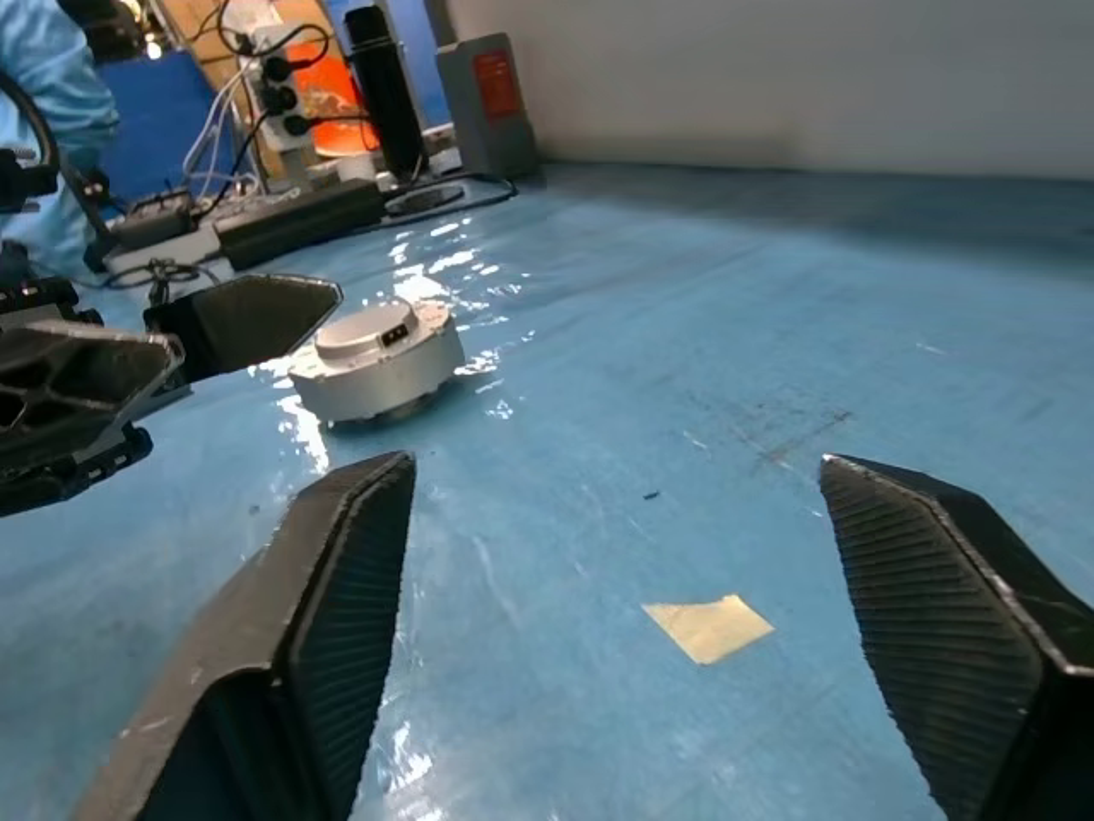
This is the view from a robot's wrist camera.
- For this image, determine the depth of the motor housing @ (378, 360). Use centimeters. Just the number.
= 32.4
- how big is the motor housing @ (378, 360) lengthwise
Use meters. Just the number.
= 0.086
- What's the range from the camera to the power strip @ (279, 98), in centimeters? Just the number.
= 87.5
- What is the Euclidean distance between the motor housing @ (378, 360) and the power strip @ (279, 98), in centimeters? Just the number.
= 72.2
